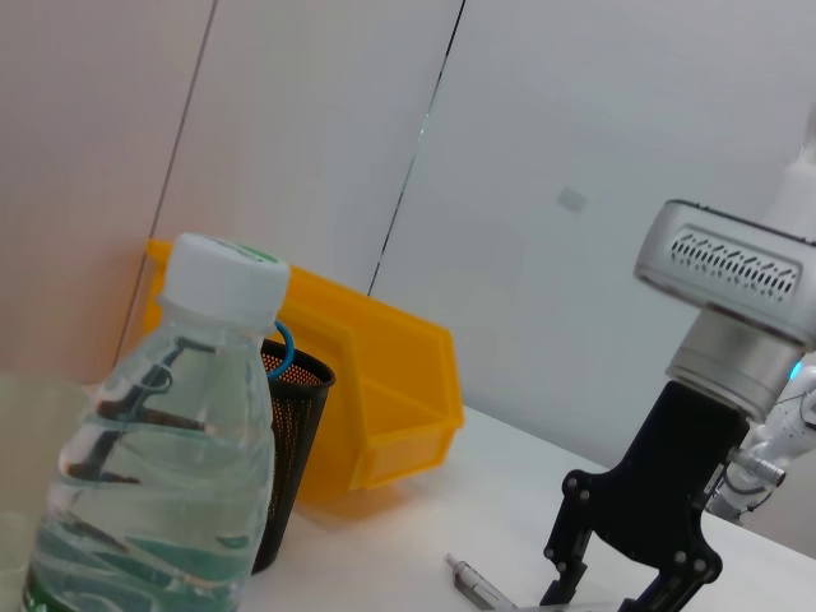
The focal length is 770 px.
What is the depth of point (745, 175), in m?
0.81
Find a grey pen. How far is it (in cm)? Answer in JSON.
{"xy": [474, 585], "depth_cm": 44.8}
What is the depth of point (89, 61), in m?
0.50
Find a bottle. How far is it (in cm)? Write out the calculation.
Position in the image: (167, 446)
Opposite edges: (84, 415), (274, 469)
Span in pixels = sqrt((274 - 84)^2 + (469 - 415)^2) = 198 px
True span ≈ 5.4 cm
Depth = focal length * true span / span in pixels = 770 * 5.4 / 198 = 21.0 cm
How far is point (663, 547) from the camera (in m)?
0.39
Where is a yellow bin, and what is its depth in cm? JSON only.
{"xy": [384, 397], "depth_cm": 59.2}
